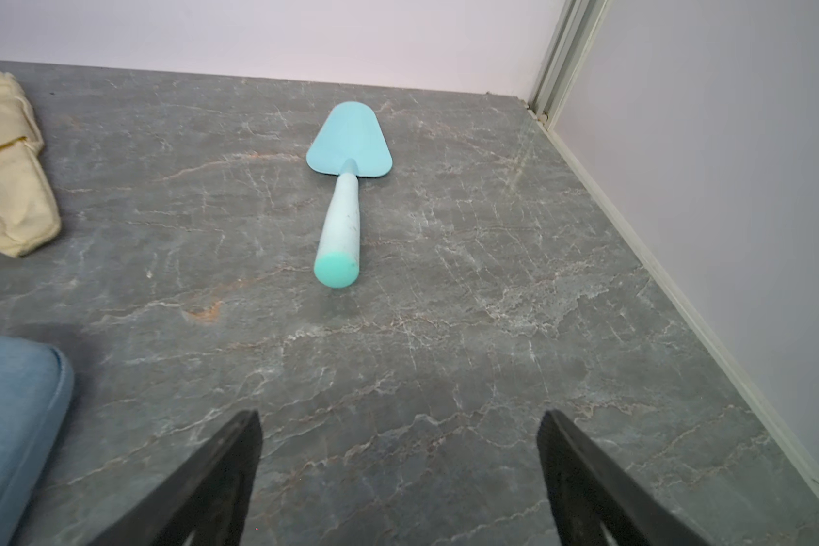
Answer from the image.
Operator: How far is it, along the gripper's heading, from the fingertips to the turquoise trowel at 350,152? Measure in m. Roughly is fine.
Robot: 0.23 m.
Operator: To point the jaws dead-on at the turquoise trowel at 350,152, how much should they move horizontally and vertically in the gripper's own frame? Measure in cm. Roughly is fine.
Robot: 4 cm left, 3 cm up.
